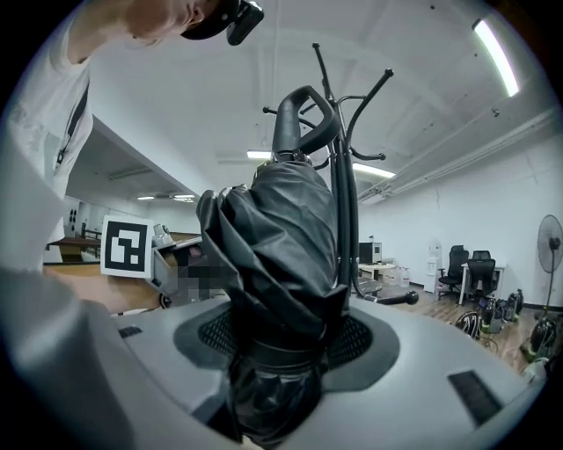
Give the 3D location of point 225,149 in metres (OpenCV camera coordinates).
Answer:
(-1.548, -2.078, 3.135)

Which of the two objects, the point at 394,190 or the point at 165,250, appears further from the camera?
the point at 394,190

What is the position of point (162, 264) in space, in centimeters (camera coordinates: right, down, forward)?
(-14.5, 4.5, 12.4)

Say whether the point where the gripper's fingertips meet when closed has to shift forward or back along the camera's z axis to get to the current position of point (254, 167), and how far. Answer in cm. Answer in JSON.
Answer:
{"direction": "forward", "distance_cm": 383.7}

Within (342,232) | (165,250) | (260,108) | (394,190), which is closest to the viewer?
(165,250)

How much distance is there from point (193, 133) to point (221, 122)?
77.0 centimetres

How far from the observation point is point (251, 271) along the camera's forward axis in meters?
0.074

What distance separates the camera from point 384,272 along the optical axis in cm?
363.1

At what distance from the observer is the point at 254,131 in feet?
8.659

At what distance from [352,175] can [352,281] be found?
8.81 inches

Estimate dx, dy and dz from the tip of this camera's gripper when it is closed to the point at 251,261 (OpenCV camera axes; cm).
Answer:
(-1.1, -3.3, -3.3)

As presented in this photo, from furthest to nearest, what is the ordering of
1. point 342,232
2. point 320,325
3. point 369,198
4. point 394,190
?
point 369,198 > point 394,190 > point 342,232 > point 320,325

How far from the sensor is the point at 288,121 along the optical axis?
0.113m

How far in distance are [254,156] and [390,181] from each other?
14.028ft

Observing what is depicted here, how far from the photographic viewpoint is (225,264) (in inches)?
2.96

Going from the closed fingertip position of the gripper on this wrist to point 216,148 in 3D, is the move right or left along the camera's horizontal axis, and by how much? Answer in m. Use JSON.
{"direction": "left", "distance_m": 1.758}

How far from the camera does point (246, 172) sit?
419.6 cm

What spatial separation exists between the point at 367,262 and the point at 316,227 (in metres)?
3.211

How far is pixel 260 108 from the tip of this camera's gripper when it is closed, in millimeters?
3140

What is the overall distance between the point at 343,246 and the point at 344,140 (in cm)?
24.9

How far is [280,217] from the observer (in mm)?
87

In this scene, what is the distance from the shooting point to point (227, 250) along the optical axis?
0.258 ft

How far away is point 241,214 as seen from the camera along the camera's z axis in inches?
3.21

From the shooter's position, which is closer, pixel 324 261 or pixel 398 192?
pixel 324 261

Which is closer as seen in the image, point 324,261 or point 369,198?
point 324,261

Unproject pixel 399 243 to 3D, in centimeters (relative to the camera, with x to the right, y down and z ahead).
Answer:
(380.6, 53.6, 349.0)

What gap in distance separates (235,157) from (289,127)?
13.389 feet
